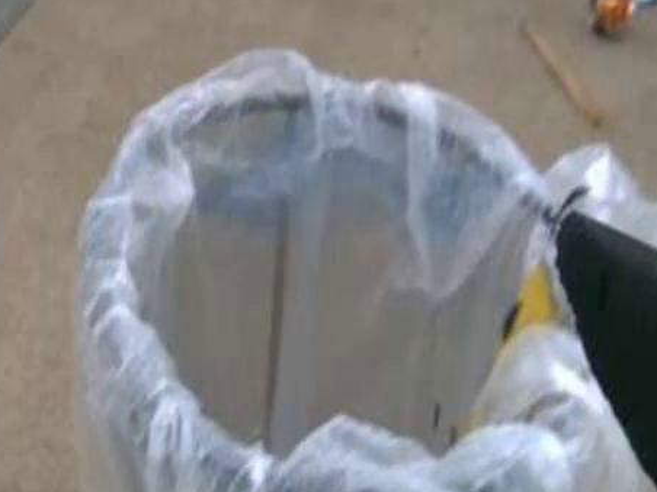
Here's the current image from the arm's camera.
I want to know how far point (45, 289) is from the camera.
67.0 cm
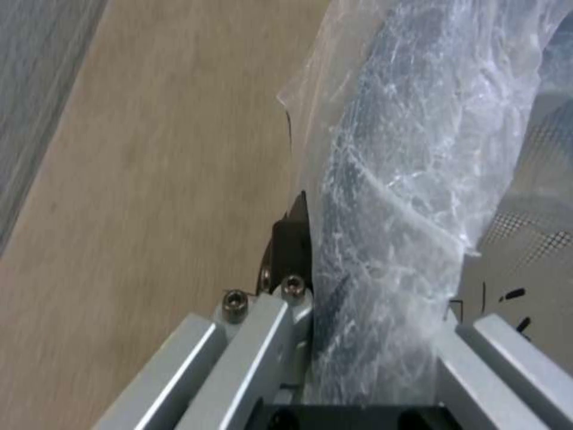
I want to know how far point (86, 223) is from the camera.
42.1 cm
